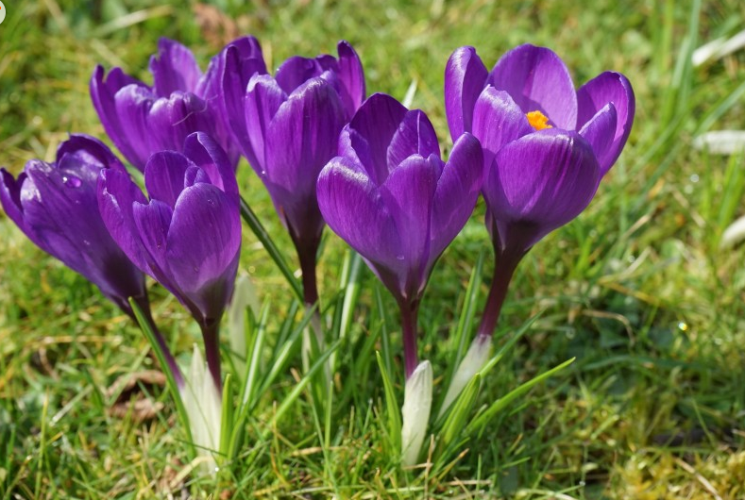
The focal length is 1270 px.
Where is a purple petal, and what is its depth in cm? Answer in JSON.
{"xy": [205, 246], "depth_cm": 37.2}
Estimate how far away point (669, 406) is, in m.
0.504
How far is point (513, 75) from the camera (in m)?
0.398
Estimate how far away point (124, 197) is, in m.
0.370
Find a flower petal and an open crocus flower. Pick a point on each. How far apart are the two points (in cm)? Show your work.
Flower petal: at (413, 215), depth ≈ 36.8 cm
Open crocus flower: at (531, 155), depth ≈ 36.1 cm
Offset in the image plane ≈ 3.7 cm
Depth offset = 36.8 - 36.1 = 0.7 cm
Total distance = sqrt(offset in the image plane^2 + depth offset^2) = sqrt(3.7^2 + 0.7^2) = 3.8 cm
